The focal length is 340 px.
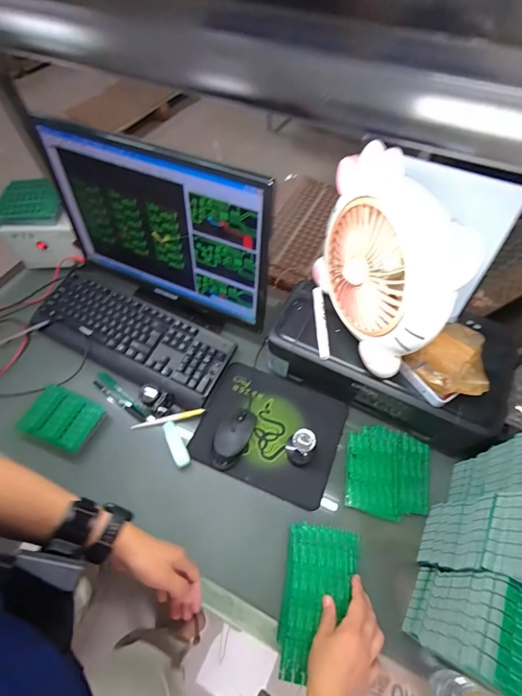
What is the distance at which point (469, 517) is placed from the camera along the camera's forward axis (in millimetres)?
446

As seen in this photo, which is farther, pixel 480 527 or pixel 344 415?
pixel 344 415

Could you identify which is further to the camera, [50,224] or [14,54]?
[50,224]

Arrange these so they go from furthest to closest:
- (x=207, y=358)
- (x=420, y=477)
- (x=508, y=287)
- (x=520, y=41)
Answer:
1. (x=508, y=287)
2. (x=207, y=358)
3. (x=420, y=477)
4. (x=520, y=41)

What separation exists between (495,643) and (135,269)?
0.766 m

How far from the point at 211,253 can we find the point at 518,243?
4.294ft

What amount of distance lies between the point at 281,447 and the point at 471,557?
0.313m

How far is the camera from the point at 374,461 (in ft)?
1.995

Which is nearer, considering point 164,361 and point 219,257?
point 219,257

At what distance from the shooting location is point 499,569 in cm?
35.0

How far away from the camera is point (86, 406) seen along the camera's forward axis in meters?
0.637

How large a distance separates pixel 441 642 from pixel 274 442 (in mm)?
340

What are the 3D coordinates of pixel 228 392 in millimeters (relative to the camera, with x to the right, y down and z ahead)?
(-65, 88, 682)

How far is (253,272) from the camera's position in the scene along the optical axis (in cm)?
58.4

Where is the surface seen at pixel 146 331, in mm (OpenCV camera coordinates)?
(-238, -34, 712)

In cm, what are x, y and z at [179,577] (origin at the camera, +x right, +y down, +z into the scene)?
(-10.3, 28.8, 43.0)

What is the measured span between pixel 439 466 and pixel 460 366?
297 millimetres

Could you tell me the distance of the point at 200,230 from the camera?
0.569 meters

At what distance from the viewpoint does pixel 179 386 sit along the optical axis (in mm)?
658

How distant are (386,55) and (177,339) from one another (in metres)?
0.595

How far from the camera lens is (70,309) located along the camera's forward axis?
750mm

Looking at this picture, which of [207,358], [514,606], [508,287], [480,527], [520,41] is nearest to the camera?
[520,41]

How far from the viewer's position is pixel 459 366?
0.531 metres
